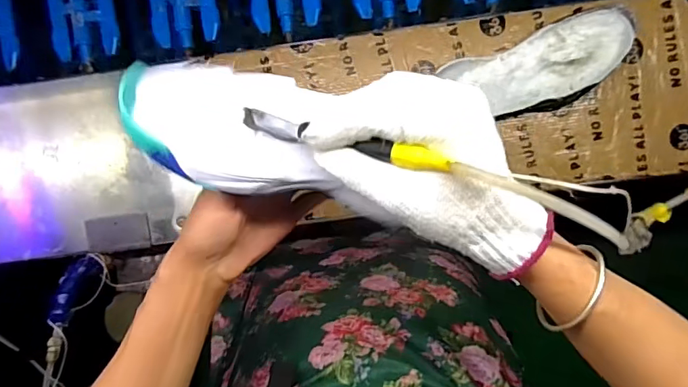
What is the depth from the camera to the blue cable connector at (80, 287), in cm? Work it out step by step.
Opposite edges: (98, 256), (53, 326)
Real size across the line of sight ~ 10.3 cm
Apparent size = sqrt((98 - 53)**2 + (326 - 256)**2) = 83 px
Focal length ~ 490 px
Distance = focal length * real size / apparent size = 490 * 10.3 / 83 = 60.8 cm
